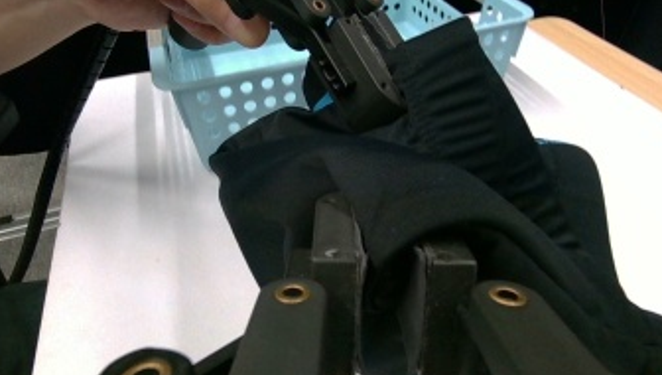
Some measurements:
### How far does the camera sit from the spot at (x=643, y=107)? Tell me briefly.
Estimated at 15.3 in.

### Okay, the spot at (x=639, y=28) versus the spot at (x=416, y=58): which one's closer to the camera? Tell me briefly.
Should be the spot at (x=416, y=58).

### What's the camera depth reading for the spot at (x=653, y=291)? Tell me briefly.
The depth is 10.0 in.

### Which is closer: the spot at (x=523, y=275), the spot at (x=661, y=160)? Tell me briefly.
The spot at (x=523, y=275) is closer to the camera.

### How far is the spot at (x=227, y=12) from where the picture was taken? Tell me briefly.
Maybe 6.6 in.

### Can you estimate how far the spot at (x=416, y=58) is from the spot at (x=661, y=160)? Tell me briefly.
11.7 in

